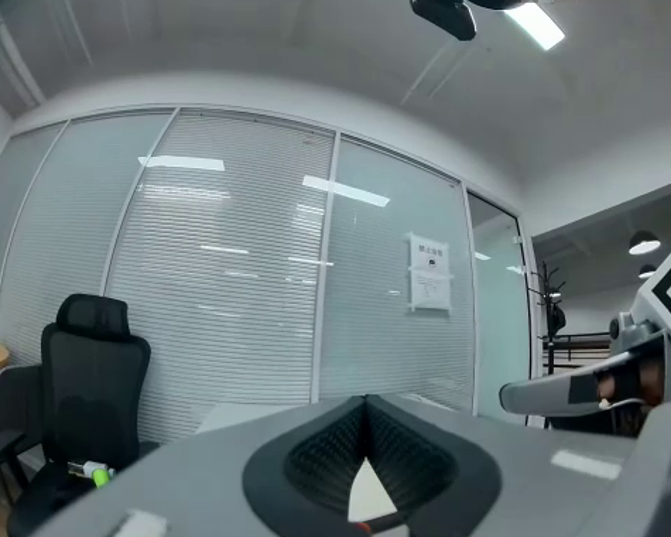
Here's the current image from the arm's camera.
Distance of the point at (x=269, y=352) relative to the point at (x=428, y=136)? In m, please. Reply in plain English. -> I get 2.08 metres.
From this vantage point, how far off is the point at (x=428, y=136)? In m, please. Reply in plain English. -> Depth: 1.67 metres.
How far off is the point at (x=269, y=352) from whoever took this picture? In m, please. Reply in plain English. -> I'd estimate 0.90 metres.
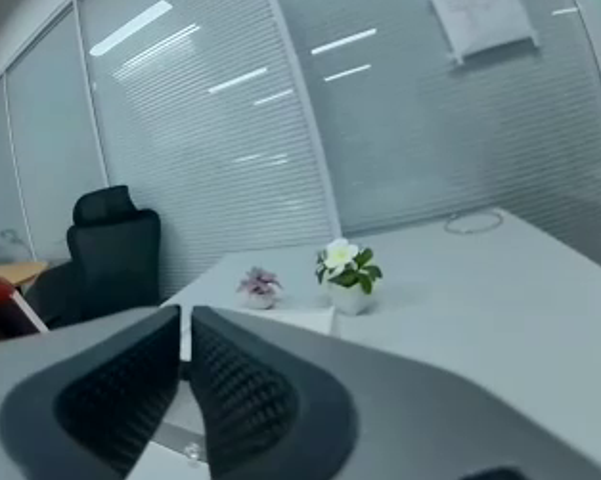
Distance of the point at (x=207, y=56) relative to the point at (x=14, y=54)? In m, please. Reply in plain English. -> I get 1.80 metres.
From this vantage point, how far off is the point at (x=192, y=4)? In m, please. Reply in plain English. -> Depth: 0.89 metres.
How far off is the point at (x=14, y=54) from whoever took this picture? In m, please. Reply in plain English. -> I'd estimate 1.10 metres.
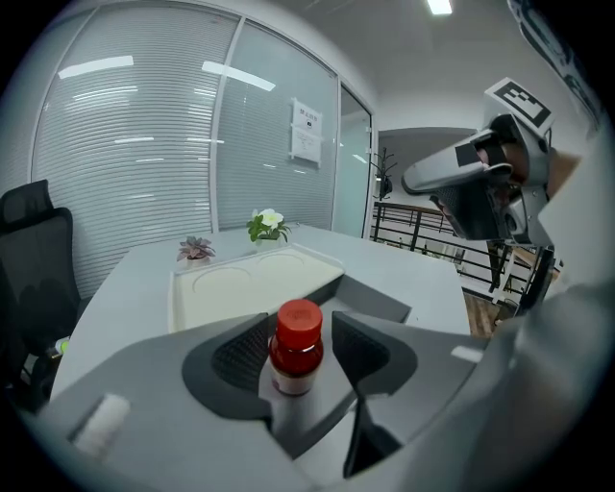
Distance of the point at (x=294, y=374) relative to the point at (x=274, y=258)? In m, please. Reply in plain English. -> I get 0.20 metres.
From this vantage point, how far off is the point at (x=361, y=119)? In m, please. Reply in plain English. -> Depth: 1.55 metres.
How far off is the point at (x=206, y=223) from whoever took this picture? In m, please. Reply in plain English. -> I'd estimate 0.69 metres.
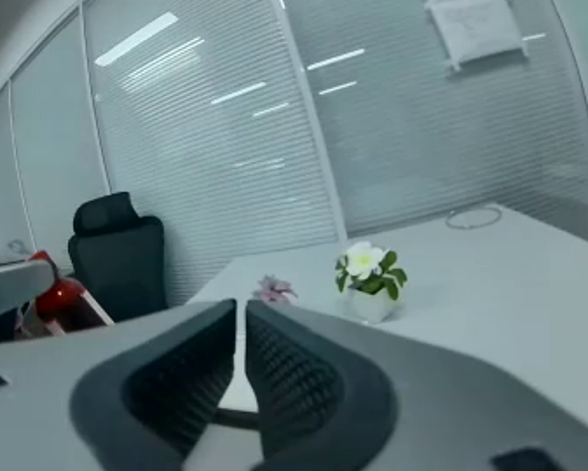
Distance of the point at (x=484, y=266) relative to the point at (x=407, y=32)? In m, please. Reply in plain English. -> I get 0.78 metres.
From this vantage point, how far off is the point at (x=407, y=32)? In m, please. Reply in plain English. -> Depth: 0.73 metres.
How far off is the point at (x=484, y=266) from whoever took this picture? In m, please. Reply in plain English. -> I'd estimate 0.55 metres.
